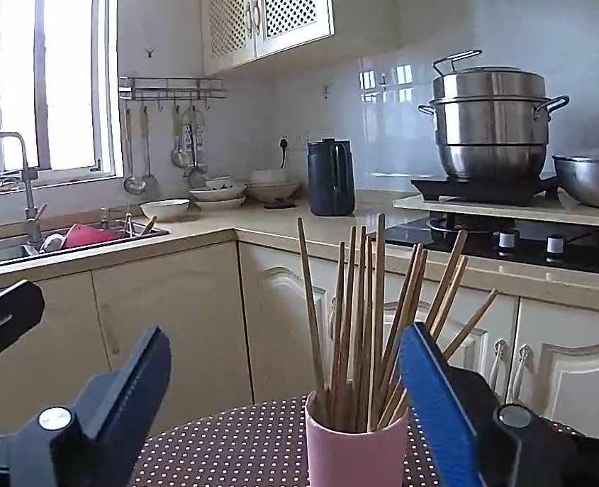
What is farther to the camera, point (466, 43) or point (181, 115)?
point (181, 115)

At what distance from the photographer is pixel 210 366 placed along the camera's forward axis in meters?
1.236

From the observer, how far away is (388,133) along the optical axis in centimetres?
149.2

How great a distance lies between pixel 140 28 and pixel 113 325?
1.159m

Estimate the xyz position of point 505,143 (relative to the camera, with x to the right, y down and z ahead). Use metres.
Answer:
(0.434, -0.206, 0.832)

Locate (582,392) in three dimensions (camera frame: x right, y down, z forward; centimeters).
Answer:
(46.6, 25.1, 58.2)

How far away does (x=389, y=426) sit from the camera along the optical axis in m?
0.291

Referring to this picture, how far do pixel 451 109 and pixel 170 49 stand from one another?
1198 millimetres

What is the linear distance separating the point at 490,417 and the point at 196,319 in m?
1.164

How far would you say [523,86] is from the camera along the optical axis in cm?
80.0

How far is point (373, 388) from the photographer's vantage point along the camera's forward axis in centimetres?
33.9

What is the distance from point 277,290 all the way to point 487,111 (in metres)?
0.682

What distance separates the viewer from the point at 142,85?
1529 millimetres

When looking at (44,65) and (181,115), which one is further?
(181,115)

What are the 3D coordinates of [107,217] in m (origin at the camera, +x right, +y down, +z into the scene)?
(-0.684, -0.087, 1.455)

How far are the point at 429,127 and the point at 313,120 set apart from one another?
53.8 centimetres

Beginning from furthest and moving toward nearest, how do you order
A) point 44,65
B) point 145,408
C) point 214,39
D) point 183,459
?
point 214,39, point 44,65, point 183,459, point 145,408

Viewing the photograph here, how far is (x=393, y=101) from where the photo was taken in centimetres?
143.9

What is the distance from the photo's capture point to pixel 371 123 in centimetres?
154.0

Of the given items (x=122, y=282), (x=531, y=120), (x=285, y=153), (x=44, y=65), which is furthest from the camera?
(x=285, y=153)

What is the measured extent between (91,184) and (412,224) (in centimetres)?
111.1

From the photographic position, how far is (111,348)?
1.019 m
